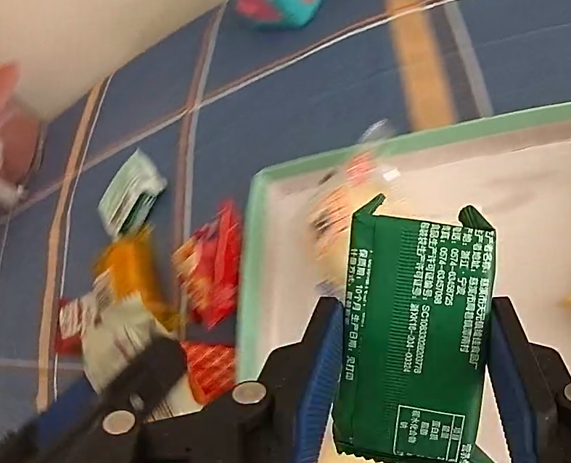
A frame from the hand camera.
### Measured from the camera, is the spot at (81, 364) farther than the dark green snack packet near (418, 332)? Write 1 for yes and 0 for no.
1

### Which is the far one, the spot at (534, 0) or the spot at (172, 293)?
The spot at (172, 293).

